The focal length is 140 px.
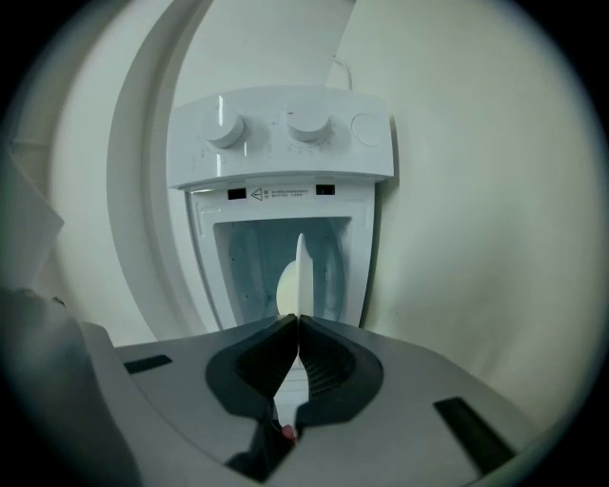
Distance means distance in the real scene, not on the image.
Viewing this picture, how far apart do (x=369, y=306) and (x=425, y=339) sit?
0.121 m

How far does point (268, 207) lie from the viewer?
0.156 m

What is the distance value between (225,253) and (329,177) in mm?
160

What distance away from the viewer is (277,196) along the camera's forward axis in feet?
0.502

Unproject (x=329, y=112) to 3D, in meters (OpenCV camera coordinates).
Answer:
(0.023, -0.121, 0.106)

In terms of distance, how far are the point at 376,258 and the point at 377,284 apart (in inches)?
1.62

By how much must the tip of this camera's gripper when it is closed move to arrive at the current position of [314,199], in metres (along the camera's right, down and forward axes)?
(0.018, -0.102, 0.052)

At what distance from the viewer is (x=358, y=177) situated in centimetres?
13.9

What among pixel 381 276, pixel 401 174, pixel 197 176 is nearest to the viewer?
pixel 197 176

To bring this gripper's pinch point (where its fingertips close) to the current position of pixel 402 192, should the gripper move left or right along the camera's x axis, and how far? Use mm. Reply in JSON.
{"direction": "right", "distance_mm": 116}

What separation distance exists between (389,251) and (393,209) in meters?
0.053

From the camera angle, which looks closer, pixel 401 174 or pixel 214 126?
pixel 214 126

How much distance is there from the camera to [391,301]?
16.5cm

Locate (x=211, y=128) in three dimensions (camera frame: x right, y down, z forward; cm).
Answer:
(-7.7, -9.5, 8.9)

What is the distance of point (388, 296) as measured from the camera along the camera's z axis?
0.564 feet

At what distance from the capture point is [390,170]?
5.00 inches

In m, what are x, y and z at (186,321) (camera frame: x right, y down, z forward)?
(-0.551, 0.371, 0.513)

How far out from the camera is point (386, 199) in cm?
16.7

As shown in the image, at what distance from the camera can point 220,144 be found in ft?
0.325

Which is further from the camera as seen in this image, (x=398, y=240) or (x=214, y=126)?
(x=398, y=240)

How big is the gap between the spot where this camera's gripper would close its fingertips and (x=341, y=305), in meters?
0.147

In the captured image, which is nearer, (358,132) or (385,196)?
(358,132)

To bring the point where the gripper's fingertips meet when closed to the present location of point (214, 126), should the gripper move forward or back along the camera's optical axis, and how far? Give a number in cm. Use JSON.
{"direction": "back", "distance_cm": 1.8}

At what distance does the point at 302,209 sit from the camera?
16.1cm

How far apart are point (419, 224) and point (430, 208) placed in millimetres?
20

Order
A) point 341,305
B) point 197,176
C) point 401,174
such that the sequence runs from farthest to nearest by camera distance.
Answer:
point 341,305
point 401,174
point 197,176

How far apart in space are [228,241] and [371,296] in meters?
0.239
